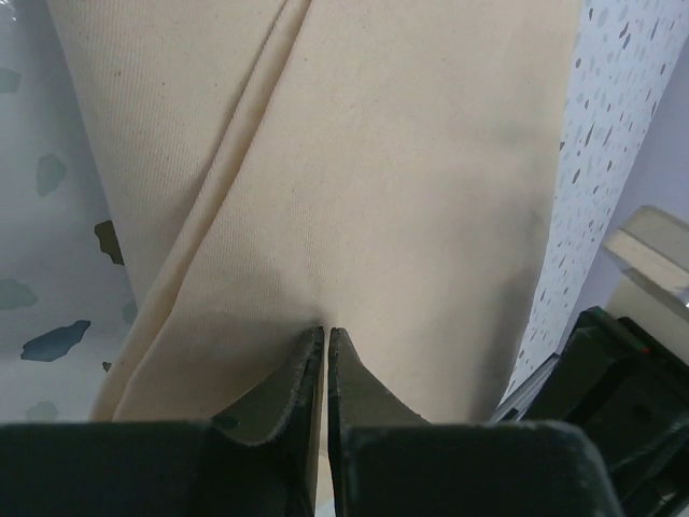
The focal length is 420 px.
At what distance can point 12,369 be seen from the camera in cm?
12.6

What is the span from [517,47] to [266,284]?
17.9cm

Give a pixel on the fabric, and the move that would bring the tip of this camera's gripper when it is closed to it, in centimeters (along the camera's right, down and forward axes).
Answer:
(409, 162), offset (3.3, -6.7, 3.0)

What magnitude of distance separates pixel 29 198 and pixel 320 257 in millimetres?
86

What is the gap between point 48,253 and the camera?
0.397 ft

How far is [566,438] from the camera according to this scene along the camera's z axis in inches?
1.30

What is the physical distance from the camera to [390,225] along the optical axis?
0.582ft

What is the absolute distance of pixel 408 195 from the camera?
18.2 centimetres

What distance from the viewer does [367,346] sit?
182 mm

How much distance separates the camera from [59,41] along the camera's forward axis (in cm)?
10.4

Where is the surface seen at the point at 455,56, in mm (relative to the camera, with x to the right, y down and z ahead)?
(45, -89, 181)

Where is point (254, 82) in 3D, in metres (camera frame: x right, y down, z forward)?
(-0.027, -0.050, 0.117)

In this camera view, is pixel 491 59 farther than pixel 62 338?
Yes

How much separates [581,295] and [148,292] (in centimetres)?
80.5

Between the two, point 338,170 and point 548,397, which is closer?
point 338,170

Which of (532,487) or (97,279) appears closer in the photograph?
(532,487)

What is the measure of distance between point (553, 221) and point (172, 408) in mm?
451

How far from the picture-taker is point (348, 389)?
0.291ft
